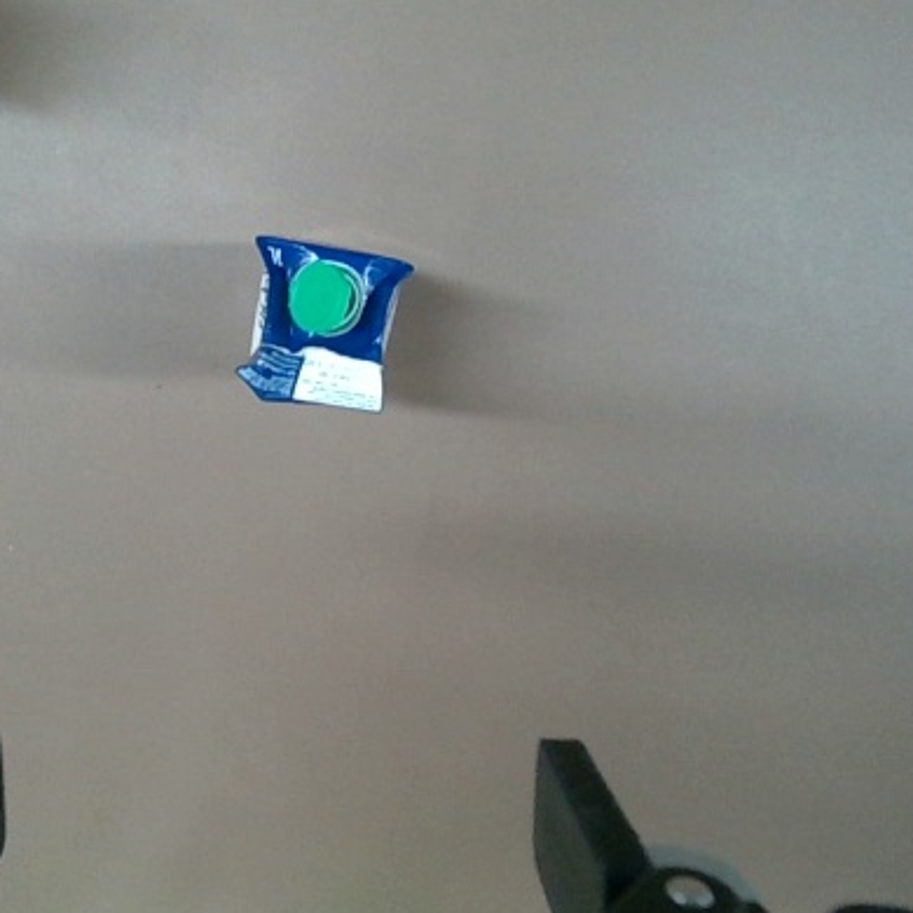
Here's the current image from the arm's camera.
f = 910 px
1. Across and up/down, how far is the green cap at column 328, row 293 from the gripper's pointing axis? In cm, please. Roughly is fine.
1 cm right, 11 cm up.
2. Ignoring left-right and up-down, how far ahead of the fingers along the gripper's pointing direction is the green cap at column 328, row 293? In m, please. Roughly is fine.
0.23 m.
